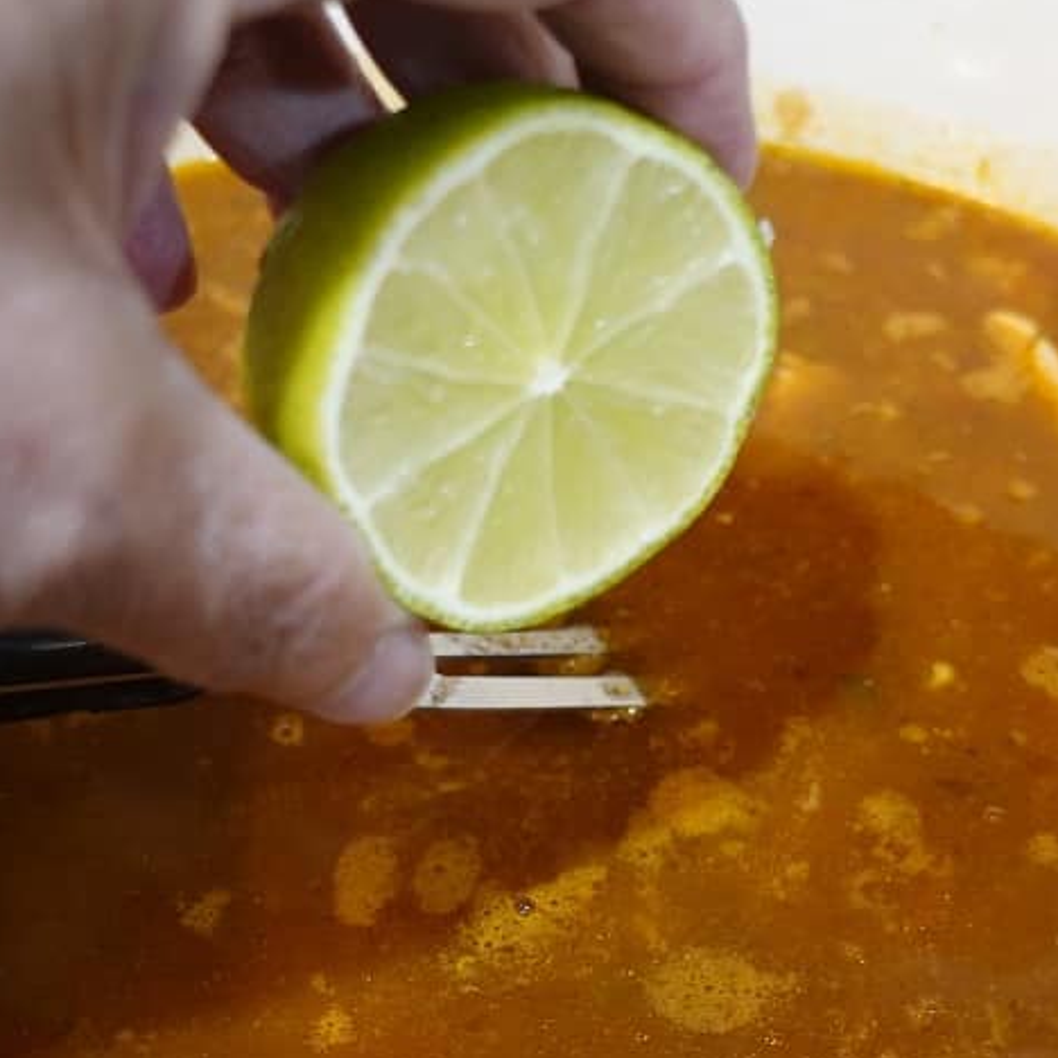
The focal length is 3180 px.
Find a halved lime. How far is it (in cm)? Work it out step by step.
Pixel: (512, 344)
Opposite edges: (414, 609), (604, 105)
Span in pixels = √((604 − 414)² + (609 − 105)²) = 539 px
True span ≈ 5.0 cm
Depth = focal length × true span / span in pixels = 3180 × 5.0 / 539 = 29.5 cm
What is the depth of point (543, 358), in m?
0.298
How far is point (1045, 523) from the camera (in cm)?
36.9
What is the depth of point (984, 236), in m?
0.414
